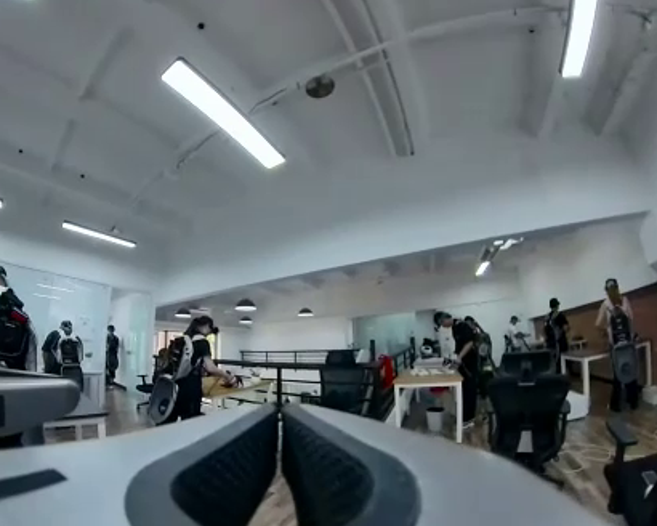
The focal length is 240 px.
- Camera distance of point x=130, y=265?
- 12.6ft
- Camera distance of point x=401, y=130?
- 8.8ft
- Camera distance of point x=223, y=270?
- 12.1ft
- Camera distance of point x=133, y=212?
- 11.2ft
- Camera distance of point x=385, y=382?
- 8.9ft
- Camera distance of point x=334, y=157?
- 10.4ft
